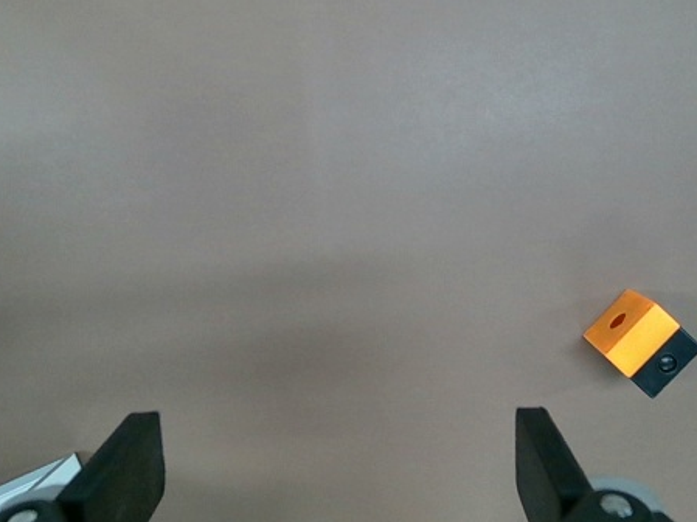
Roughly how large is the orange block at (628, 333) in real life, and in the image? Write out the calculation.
True span ≈ 7.0 cm
Edges: (607, 357), (657, 304)
Span in pixels = √((657 − 607)² + (357 − 304)²) = 73 px
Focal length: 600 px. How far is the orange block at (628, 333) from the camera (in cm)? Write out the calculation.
Distance = focal length × true span / span in pixels = 600 × 7.0 / 73 = 57.5 cm
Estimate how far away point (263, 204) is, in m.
0.656
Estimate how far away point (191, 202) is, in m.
0.660
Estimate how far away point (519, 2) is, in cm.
63.1
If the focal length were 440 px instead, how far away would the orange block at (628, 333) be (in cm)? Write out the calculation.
Distance = focal length × true span / span in pixels = 440 × 7.0 / 73 = 42.2 cm
